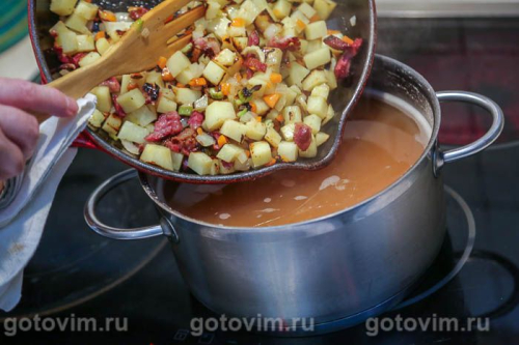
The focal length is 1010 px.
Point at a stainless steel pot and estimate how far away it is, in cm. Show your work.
Position in the image: (325, 246)
Opposite edges: (191, 286), (502, 124)
Size in pixels = √((502 - 191)² + (286 - 124)²) = 351 px
True size ≈ 26.6 cm
Depth = focal length × true size / size in pixels = 1010 × 26.6 / 351 = 76.5 cm
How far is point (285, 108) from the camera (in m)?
0.840
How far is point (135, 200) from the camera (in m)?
0.956
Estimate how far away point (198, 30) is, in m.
0.844
